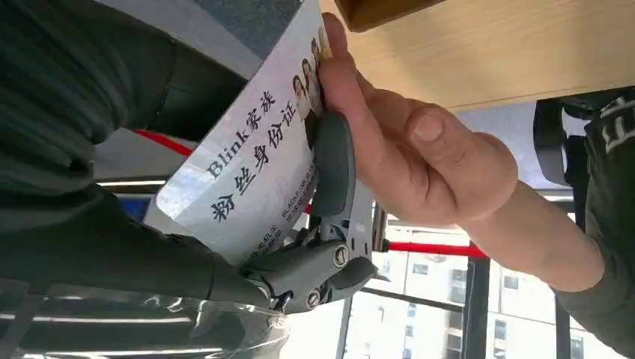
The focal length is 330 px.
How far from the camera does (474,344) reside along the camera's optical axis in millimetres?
2868

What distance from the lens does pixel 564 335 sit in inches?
103.72

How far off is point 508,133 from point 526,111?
28.0 centimetres

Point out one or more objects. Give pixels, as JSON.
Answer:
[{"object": "card", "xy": [250, 160]}]

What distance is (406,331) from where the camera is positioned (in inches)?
135.35

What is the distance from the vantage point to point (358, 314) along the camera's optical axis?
12.522ft

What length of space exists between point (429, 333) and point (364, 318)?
760 millimetres

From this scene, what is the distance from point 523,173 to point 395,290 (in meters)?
1.826

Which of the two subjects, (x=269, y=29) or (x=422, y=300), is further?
(x=422, y=300)

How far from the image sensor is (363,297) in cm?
385.8

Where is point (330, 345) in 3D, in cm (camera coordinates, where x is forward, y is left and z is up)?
(363.3, -14.3, -185.0)

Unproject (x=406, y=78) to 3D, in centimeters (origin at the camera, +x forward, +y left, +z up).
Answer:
(49.6, -13.7, 15.8)

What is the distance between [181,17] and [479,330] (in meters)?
3.299

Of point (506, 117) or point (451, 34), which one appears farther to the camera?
point (506, 117)

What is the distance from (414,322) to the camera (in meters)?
3.418

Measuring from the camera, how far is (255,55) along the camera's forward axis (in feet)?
5.810

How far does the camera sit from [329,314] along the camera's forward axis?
3628 millimetres
